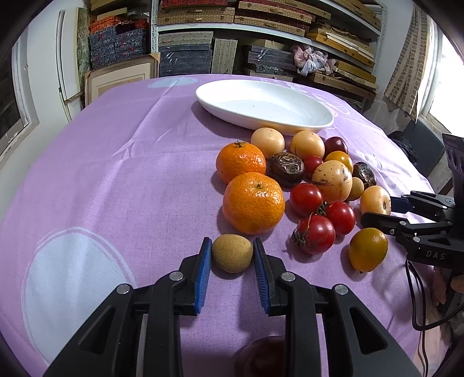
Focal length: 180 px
Of the two, the white plate near <248, 103> and the larger pale orange fruit near <253, 202>, the one nearest the camera is the larger pale orange fruit.
The larger pale orange fruit near <253, 202> has a width of 0.04 meters.
The estimated depth of the small tan fruit near <232, 251> from the camera is 0.11 meters.
